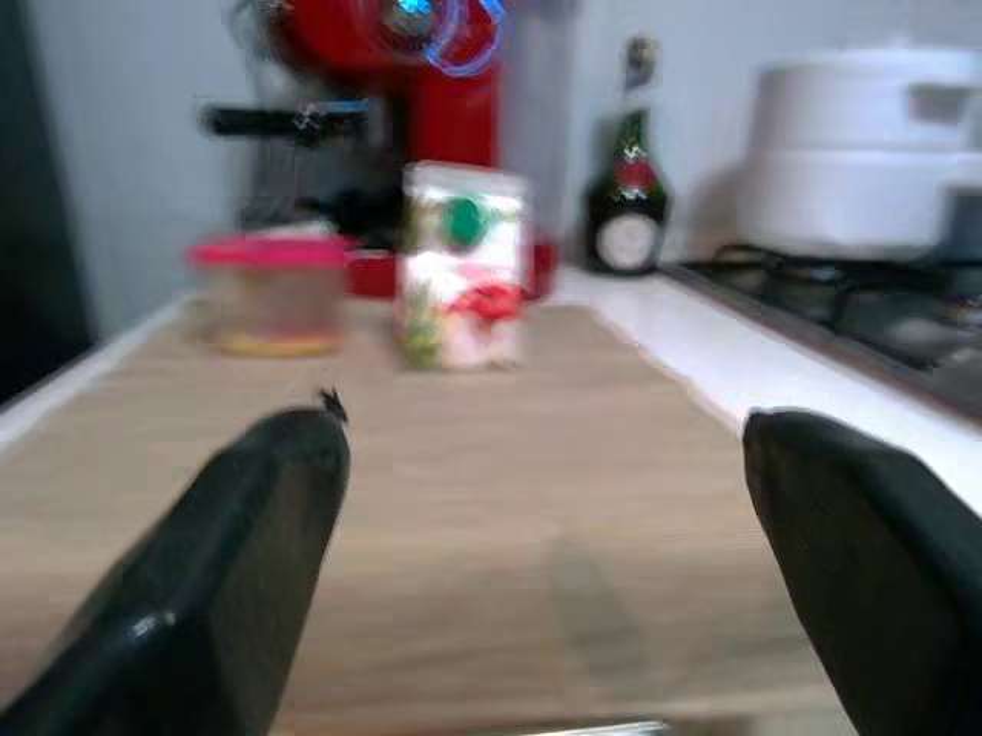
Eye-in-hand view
Based on the photo, the length of the small carton is estimated at 12.2cm.
The estimated depth of the dark green bottle from the camera is 66.6cm.
The depth at the small carton is 37.0cm.
The dark green bottle is approximately 8.6cm in width.
The small carton has a width of 7.3cm.
Judging from the image, the dark green bottle is about 17.3cm long.
